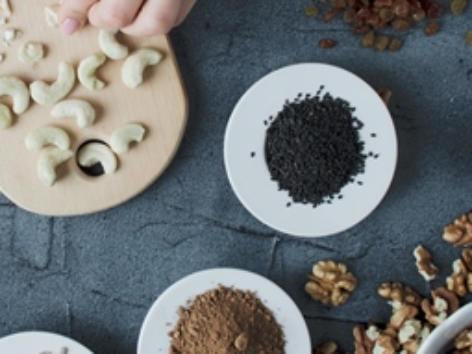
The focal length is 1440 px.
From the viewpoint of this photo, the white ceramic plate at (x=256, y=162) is 883 mm away.
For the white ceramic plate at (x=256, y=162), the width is 106 mm.
